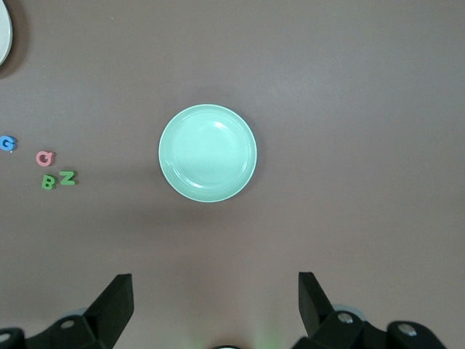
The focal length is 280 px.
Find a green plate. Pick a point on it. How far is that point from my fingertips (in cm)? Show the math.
Where the fingertips would meet: pixel (215, 278), depth ≈ 16.4 cm
Green plate: pixel (208, 153), depth ≈ 58.8 cm
Ahead = object depth − fingertip depth = 58.8 − 16.4 = 42.4 cm
Right of the fingertips ≈ -4.2 cm
Down from the fingertips ≈ -10.7 cm
Straight-line distance = √(ahead² + right² + down²) = √(42.4² + (-4.2)² + (-10.7)²) = 43.9 cm
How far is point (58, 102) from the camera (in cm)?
57.9
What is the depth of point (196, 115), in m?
0.57
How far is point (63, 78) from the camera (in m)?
0.57
